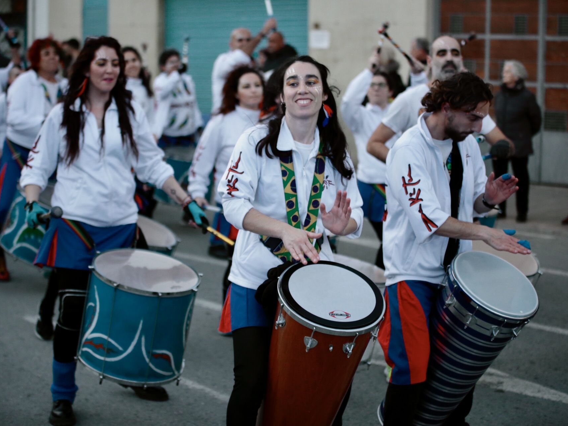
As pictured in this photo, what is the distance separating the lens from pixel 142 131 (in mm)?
4381

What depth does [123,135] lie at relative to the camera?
4183 mm

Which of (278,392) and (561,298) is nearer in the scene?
(278,392)

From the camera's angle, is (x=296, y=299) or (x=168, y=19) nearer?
(x=296, y=299)

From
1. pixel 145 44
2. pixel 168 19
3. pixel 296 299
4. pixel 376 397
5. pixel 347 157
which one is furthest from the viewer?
pixel 168 19

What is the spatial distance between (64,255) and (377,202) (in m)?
2.62

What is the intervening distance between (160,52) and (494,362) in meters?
11.7

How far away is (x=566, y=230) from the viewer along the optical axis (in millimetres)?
8632

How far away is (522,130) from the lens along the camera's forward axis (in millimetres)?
9423

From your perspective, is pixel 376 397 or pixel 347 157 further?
pixel 376 397

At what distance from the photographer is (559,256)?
7604 mm

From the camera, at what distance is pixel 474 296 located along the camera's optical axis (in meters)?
2.98

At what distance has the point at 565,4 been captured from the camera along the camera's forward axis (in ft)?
36.6

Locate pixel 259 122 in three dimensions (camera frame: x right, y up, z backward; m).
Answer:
(-0.12, 0.45, -3.67)

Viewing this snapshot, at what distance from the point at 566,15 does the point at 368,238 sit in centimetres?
533

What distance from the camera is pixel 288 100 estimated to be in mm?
3219

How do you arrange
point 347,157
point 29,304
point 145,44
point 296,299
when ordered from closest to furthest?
point 296,299, point 347,157, point 29,304, point 145,44

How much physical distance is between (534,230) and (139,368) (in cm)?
622

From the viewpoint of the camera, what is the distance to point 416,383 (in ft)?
10.4

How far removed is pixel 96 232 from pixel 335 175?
1516 millimetres

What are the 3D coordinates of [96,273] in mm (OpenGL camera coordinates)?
(-940, -301, -3726)

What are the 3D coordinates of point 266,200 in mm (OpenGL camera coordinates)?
(-76, 51, -3135)

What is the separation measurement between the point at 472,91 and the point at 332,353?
53.3 inches
